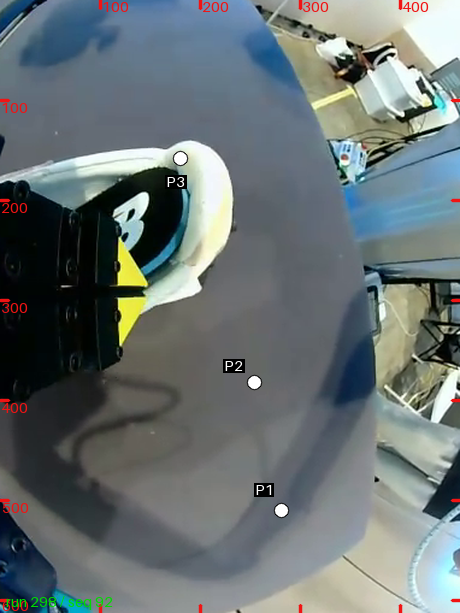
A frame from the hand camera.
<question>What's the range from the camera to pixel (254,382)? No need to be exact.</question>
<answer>9 inches</answer>
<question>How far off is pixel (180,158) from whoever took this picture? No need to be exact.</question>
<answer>3 inches</answer>
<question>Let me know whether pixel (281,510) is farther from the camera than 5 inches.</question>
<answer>yes</answer>
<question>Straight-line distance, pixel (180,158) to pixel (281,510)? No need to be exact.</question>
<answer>15 inches</answer>
